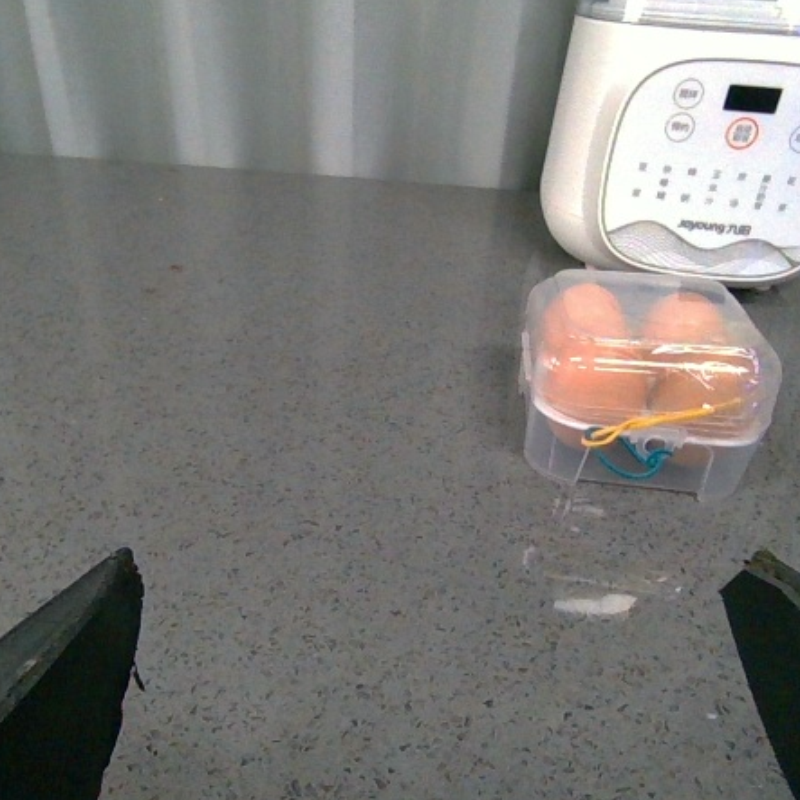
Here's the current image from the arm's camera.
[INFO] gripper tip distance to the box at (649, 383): 0.225 m.
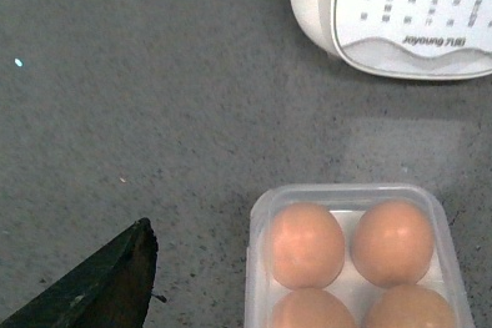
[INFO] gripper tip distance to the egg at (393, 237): 0.143 m.
